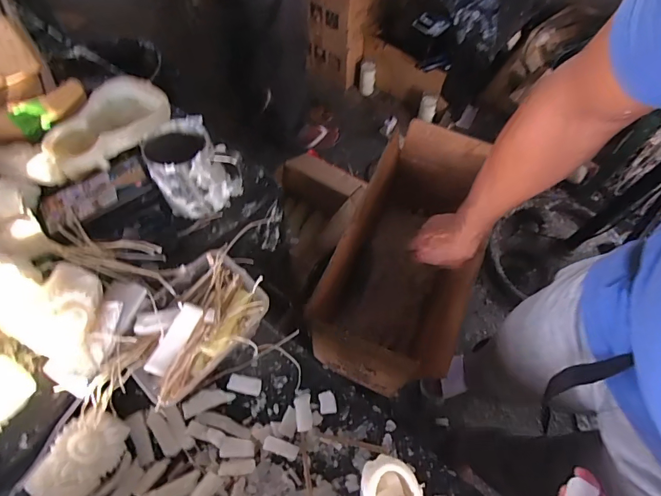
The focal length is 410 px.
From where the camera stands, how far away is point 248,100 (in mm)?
1463

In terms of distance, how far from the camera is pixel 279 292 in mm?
980

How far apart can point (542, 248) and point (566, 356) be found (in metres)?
0.888

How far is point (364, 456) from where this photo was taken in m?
0.478

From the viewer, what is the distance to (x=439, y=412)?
112.2 centimetres

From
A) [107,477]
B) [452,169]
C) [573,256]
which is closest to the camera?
[107,477]

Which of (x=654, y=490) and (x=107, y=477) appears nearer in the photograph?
(x=654, y=490)

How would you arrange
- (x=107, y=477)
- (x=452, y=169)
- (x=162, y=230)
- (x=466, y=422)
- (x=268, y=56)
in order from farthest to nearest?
1. (x=268, y=56)
2. (x=466, y=422)
3. (x=452, y=169)
4. (x=162, y=230)
5. (x=107, y=477)

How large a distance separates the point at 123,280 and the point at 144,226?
0.290 feet

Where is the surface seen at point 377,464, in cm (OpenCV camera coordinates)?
(4.9, 22.4, 42.2)

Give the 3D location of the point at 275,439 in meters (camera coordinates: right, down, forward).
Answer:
(-0.064, 0.224, 0.477)

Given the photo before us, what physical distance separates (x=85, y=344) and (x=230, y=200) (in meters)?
0.255

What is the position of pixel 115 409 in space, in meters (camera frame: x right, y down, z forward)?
(-0.254, 0.190, 0.480)

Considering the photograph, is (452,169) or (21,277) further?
(452,169)

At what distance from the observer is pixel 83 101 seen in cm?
63.4

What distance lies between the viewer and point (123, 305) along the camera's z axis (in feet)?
1.532

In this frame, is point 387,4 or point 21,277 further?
point 387,4

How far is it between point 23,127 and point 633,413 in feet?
2.787

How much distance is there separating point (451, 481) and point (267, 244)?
38.4cm

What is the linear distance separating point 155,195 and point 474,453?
93.4cm

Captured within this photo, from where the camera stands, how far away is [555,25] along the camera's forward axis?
1568 mm

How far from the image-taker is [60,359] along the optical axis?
45.8 cm

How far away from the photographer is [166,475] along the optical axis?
47.0 cm
